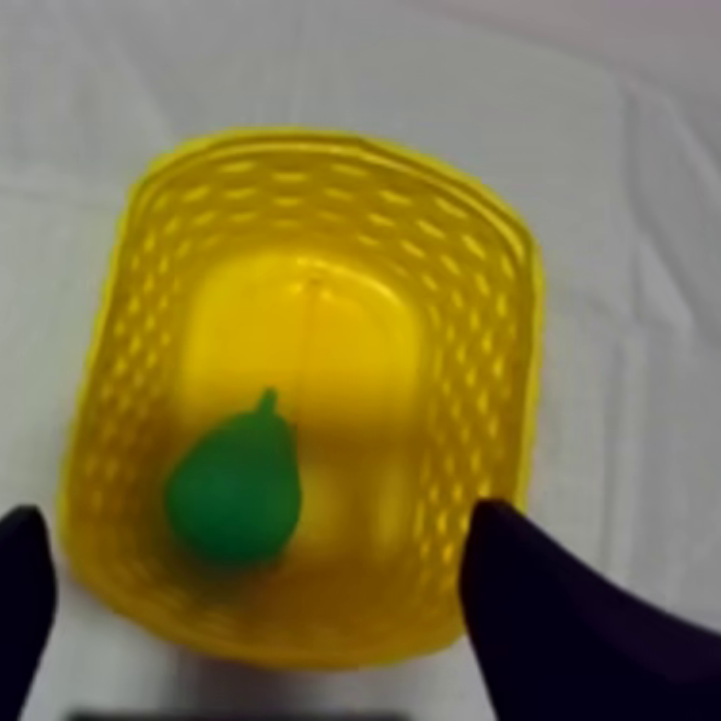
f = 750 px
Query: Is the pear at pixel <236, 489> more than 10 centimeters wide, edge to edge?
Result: No
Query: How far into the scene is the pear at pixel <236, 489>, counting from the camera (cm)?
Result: The depth is 32 centimeters.
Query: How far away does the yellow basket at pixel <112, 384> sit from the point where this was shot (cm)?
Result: 30 centimeters, roughly.
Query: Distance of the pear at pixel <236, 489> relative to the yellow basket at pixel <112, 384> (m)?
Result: About 0.07 meters.
